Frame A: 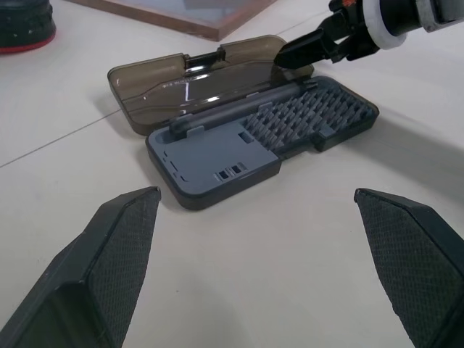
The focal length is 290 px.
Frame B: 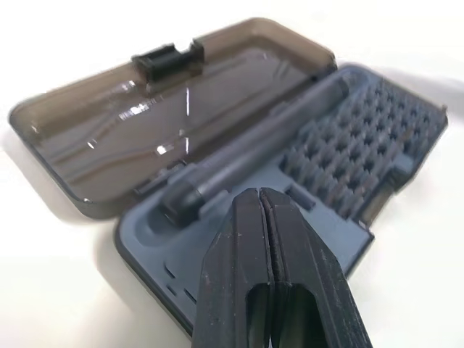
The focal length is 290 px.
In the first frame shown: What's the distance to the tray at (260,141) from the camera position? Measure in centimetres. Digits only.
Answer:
23.0
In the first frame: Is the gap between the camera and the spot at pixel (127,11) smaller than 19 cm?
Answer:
no
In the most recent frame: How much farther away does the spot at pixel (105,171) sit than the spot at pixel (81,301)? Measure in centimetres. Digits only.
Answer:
4.0
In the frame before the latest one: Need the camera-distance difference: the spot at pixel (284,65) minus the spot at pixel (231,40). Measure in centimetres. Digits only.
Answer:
-8.6
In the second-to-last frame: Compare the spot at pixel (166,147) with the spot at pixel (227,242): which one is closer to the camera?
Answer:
spot at pixel (227,242)
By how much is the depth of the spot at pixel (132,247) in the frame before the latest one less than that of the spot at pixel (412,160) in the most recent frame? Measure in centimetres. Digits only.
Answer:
7.7
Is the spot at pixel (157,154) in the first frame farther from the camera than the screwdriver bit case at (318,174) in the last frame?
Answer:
yes
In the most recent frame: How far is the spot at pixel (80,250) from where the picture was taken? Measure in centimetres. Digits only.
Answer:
11.6
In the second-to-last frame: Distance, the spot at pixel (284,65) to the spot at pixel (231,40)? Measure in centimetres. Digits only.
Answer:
12.1
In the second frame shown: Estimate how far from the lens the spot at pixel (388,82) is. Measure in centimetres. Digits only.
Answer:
19.7
